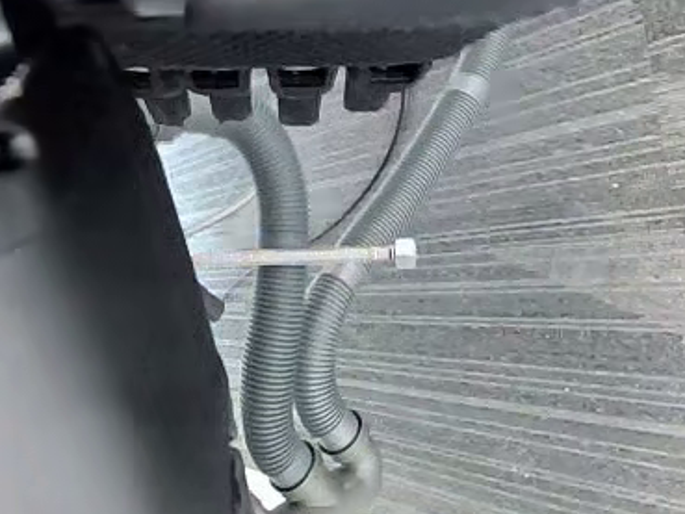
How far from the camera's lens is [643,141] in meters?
0.63

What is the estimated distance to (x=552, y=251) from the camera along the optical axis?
0.73 meters

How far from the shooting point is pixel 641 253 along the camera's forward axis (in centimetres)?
66.1

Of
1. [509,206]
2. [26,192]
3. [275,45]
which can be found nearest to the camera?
[26,192]

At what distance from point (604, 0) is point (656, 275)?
29.9 cm

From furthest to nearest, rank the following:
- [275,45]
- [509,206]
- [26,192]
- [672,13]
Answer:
[509,206] > [672,13] > [275,45] > [26,192]

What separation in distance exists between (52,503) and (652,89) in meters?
0.68

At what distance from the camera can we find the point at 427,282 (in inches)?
33.82

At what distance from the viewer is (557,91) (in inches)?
26.64

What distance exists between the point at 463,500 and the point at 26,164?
0.95 metres

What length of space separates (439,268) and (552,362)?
189mm

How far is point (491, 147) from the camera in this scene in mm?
746

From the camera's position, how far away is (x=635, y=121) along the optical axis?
2.078ft

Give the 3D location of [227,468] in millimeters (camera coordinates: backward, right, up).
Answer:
(-85, -18, -33)

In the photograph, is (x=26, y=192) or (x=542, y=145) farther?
(x=542, y=145)

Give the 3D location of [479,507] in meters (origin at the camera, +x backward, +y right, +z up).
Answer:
(-0.878, 0.195, -0.370)

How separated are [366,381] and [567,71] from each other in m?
0.57

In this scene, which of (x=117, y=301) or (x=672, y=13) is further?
(x=672, y=13)

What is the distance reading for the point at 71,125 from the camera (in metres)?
0.05

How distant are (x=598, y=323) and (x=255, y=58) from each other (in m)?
0.71

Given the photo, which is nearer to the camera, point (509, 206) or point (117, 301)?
point (117, 301)

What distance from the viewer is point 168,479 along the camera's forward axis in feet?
0.23

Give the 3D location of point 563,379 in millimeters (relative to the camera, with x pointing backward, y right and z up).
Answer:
(-755, 270, -154)
